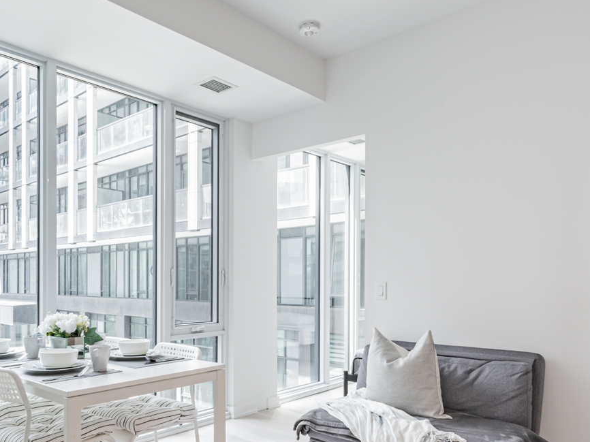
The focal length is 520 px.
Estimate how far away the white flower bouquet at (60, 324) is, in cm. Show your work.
Edges: (39, 325), (89, 324)
Real span ≈ 23.7 cm
Span in pixels = √((89 - 39)² + (325 - 324)²) = 50 px
Depth = focal length · real span / span in pixels = 520 · 23.7 / 50 = 246.5 cm
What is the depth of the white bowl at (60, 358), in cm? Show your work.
Edges: (38, 357), (78, 356)
Real span ≈ 16.7 cm
Span in pixels = √((78 - 38)² + (357 - 356)²) = 40 px
Depth = focal length · real span / span in pixels = 520 · 16.7 / 40 = 217.1 cm
